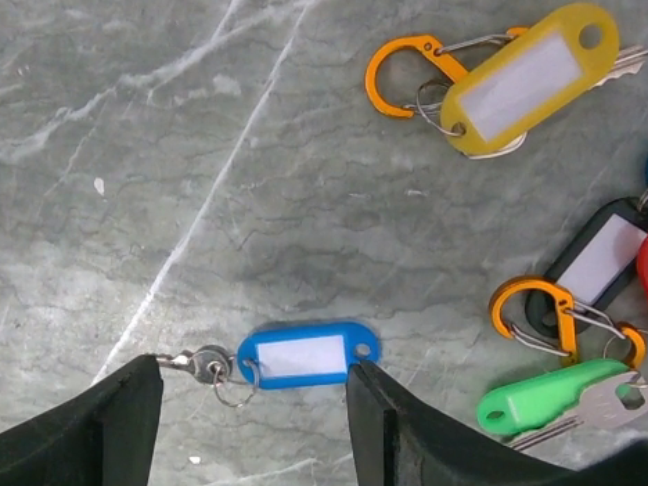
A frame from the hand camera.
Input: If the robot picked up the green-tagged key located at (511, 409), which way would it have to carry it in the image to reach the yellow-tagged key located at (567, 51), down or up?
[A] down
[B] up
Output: [B] up
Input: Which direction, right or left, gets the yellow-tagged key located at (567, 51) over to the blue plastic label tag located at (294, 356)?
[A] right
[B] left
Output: [B] left
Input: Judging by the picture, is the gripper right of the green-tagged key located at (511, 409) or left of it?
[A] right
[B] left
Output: [B] left
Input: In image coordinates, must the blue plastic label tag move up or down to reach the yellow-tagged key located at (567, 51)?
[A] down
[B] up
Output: [B] up
